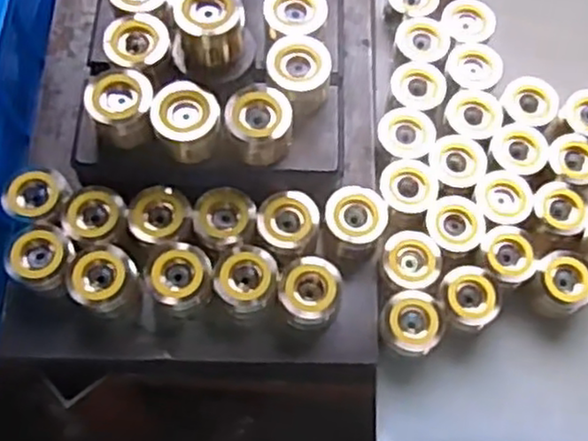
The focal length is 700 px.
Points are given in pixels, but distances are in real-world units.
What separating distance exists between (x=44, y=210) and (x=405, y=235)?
9.40 inches

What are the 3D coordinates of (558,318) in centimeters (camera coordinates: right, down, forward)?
(18.7, 6.9, 48.6)

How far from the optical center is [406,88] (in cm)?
52.1

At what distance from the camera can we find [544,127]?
518 mm

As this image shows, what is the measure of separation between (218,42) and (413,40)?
177mm

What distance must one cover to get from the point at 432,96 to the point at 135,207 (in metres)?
0.230

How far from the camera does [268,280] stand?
1.451 ft

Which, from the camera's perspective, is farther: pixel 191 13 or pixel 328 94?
pixel 328 94

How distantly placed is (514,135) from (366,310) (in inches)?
6.76

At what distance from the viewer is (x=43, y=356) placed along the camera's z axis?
446 mm

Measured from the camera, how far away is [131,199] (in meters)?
0.466

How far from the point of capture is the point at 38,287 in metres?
0.451

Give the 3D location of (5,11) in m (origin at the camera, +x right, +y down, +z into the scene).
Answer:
(-0.184, -0.134, 0.455)

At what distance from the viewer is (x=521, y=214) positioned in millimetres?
485

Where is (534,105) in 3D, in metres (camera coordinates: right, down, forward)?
(0.181, -0.086, 0.519)

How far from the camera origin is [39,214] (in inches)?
18.21

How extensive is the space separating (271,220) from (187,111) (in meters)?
0.088

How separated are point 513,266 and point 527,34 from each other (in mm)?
213

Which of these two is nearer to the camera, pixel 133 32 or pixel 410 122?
pixel 133 32

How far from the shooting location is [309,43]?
44.8cm

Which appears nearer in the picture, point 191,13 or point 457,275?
point 191,13
